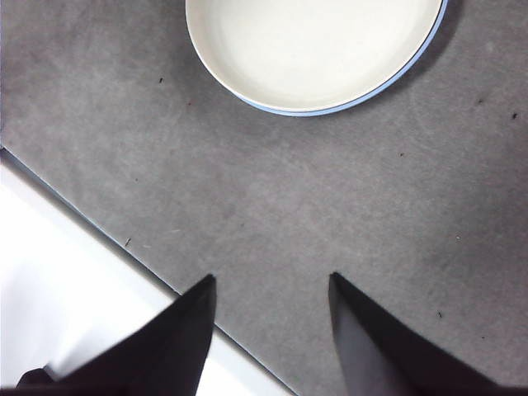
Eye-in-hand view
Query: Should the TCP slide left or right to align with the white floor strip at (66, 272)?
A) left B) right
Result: A
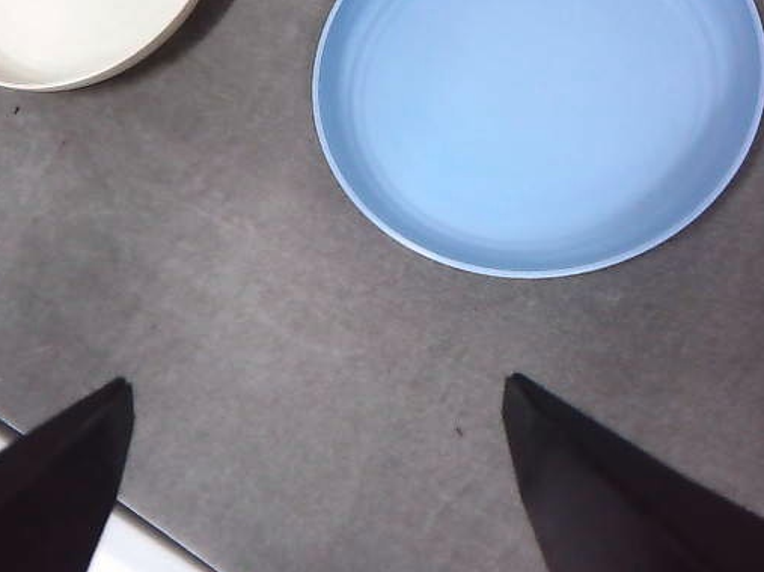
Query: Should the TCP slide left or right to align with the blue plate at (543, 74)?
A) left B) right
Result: B
